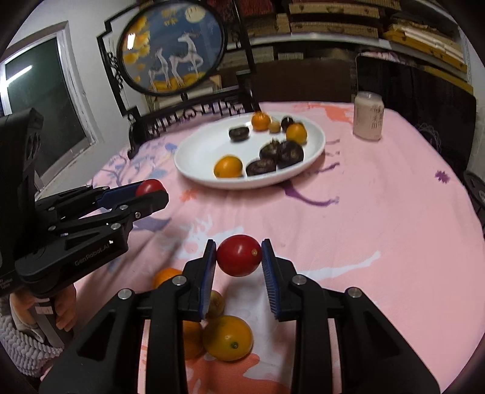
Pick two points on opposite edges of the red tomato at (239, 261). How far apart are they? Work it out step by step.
Physical size ≈ 2.7 cm
Endpoints: (239, 234), (239, 277)
Apparent size = 277 − 234 = 43 px
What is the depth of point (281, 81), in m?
0.940
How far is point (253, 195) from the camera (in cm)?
23.5
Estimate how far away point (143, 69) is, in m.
0.362
